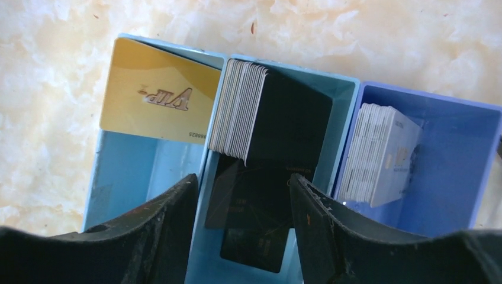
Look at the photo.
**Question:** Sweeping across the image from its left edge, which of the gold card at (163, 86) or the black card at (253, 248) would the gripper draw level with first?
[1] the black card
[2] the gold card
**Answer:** 2

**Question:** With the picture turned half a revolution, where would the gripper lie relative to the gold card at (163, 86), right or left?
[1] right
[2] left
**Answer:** 2

